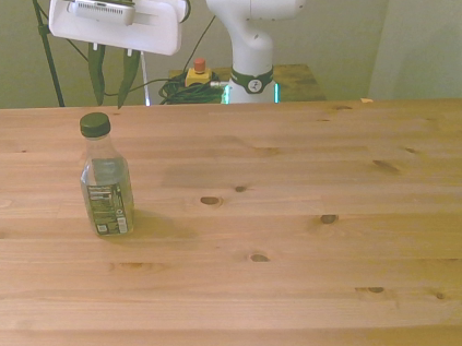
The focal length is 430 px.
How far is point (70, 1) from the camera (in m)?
0.625
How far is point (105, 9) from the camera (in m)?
0.620
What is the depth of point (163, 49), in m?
0.623
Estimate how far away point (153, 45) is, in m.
0.622
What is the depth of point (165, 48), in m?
0.621
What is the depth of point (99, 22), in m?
0.625
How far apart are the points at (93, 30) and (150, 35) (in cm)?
8.6
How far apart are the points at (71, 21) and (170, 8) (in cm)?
15.2
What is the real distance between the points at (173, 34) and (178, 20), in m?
0.021
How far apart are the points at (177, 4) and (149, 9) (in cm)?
4.1
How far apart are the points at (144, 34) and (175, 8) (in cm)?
5.8
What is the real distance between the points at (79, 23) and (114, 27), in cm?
5.4
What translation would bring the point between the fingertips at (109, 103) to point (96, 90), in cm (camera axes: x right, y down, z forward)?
-1.8, -1.9, -1.5
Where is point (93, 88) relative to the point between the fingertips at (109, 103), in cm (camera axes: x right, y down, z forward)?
-2.3, -2.1, -1.5
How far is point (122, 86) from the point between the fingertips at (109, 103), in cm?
4.2
